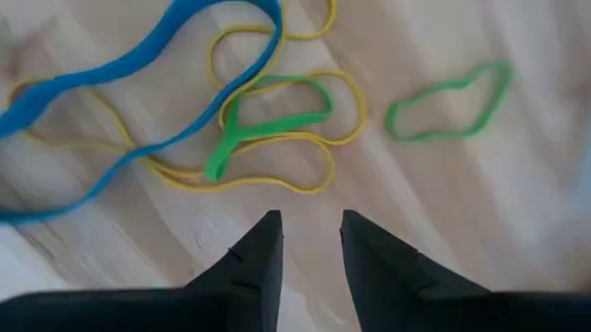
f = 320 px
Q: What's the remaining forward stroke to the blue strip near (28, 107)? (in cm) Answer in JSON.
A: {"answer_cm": 3.9}
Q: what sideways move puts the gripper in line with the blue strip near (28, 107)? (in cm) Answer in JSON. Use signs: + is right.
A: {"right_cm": -12.1}
